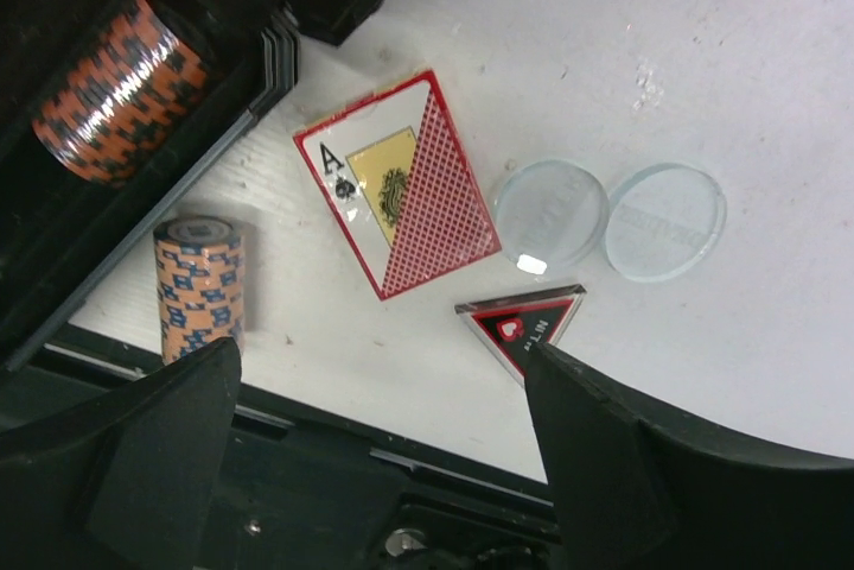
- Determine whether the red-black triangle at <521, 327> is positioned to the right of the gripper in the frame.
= Yes.
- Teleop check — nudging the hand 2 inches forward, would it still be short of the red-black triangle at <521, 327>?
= Yes.
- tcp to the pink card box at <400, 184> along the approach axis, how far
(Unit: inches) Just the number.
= 4.0
